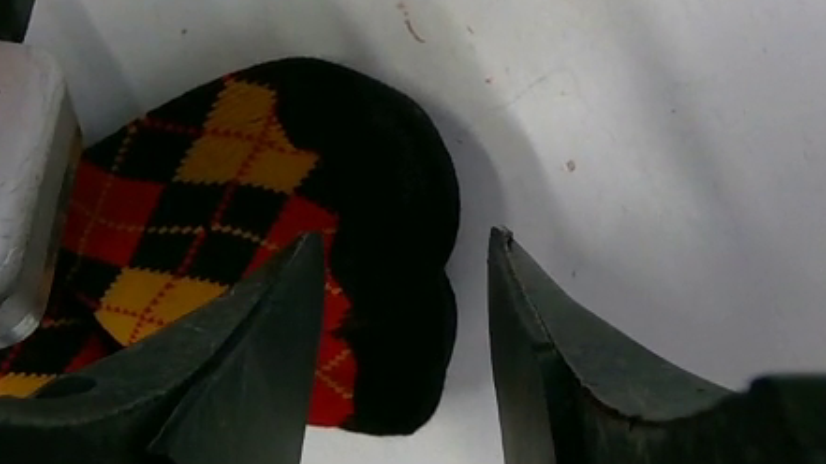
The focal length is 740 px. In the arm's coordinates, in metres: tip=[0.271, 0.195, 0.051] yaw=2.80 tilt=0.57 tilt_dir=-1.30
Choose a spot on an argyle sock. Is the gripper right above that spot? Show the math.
Argyle sock: pixel (278, 152)
Going straight down, the gripper lands at: (457, 180)
Error right in the image ≈ -0.046 m
Error up in the image ≈ 0.003 m
Image right, in the arm's axes = (cos(yaw), sin(yaw)) = (cos(2.80), sin(2.80)) = (-0.942, 0.335)
Image up, in the arm's axes = (-sin(yaw), cos(yaw)) = (-0.335, -0.942)
Move = error right · image right + error up · image up = -0.046 · (-0.942, 0.335) + 0.003 · (-0.335, -0.942) = (0.042, -0.018) m
Target = tip + move = (0.271, 0.195) + (0.042, -0.018) = (0.313, 0.177) m
Length of the move = √(0.042² + (-0.018)²) = 0.046 m
Lined up (within 0.02 m)? 0.046 ≥ 0.02, so no
